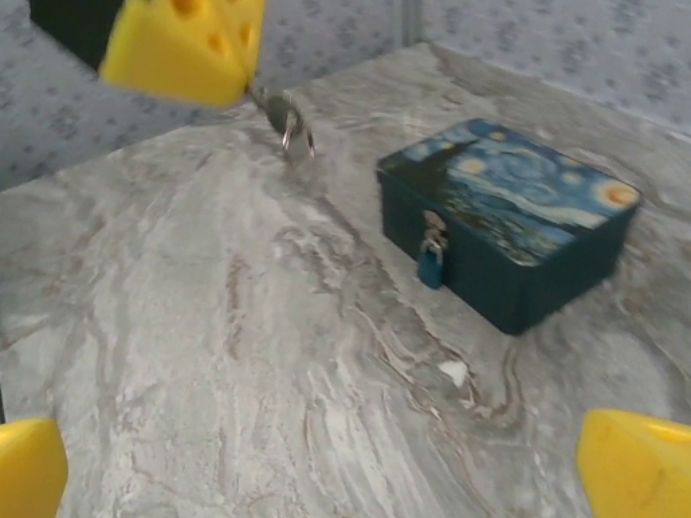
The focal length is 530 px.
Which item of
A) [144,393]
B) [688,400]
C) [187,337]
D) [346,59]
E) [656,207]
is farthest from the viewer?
[346,59]

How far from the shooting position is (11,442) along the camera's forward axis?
79 mm

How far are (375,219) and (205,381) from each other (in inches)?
8.88

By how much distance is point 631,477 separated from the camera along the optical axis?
8.3 centimetres

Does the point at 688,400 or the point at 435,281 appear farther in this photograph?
the point at 435,281

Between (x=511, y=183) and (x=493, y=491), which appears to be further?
(x=511, y=183)

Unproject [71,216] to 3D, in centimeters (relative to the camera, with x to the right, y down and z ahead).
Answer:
(-30.8, -4.7, 56.8)

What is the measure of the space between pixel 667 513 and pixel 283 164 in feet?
1.864

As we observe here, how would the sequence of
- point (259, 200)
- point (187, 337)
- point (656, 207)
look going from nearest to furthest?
point (187, 337) → point (656, 207) → point (259, 200)

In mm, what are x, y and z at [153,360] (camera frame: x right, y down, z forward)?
(-152, 80, 408)

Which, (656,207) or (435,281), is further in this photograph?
(656,207)

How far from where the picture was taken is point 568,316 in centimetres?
40.8

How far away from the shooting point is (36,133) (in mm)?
660

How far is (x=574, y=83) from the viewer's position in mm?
671

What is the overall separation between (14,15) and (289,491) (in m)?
0.608

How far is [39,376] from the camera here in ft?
1.327

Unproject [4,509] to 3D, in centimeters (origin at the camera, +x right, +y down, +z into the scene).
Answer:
(-5.1, 3.7, 7.6)

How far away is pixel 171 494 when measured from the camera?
32.7 centimetres

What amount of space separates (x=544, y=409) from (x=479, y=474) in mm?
64

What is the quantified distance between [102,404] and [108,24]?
332 millimetres

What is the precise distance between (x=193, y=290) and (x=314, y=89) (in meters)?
0.417

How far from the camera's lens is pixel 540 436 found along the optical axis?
33.8 centimetres

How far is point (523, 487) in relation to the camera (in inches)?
12.42
